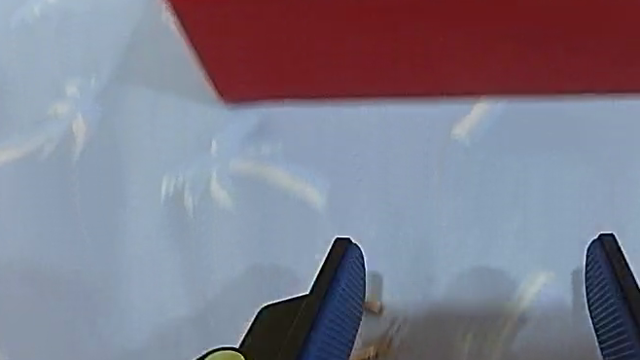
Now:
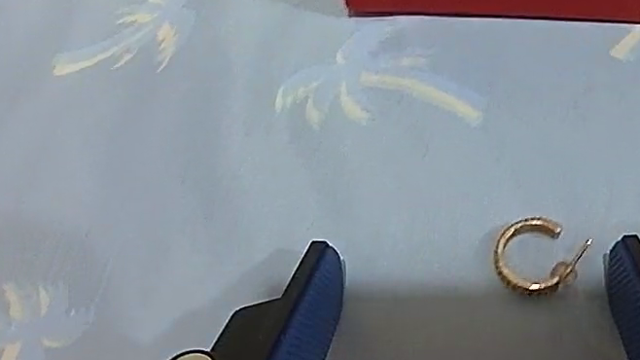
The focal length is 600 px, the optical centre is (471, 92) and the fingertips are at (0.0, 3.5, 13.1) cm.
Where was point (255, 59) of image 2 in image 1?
[147, 150]
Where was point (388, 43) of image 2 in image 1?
[253, 134]
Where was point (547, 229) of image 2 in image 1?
[370, 308]
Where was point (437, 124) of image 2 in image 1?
[287, 208]
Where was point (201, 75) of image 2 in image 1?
[106, 164]
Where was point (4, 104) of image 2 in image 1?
out of view
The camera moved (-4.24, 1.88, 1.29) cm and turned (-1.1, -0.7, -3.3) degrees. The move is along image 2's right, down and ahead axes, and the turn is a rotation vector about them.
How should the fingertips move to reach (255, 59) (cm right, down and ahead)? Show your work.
Same point in image 1: (147, 150)
Lens distortion: too large to triangulate
Depth: about 16.3 cm
Right of the camera: about -6.1 cm
Down from the camera: about -0.9 cm
Offset = (right, down, depth) - fingertips = (-6.1, -0.9, 16.3) - (0.0, 3.5, 13.1) = (-6.1, -4.4, 3.2) cm
Between the fingers? no
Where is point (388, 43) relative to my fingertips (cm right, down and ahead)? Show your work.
Same point in image 1: (253, 134)
Lens distortion: too large to triangulate
Depth: about 16.6 cm
Right of the camera = (x - centre x) * depth / focal length = (388 - 471) * 16.6 / 600 = -2.3 cm
Down from the camera = (y - centre y) * depth / focal length = (43 - 92) * 16.6 / 600 = -1.4 cm
Offset = (right, down, depth) - fingertips = (-2.3, -1.4, 16.6) - (0.0, 3.5, 13.1) = (-2.3, -4.9, 3.5) cm
Between the fingers? no
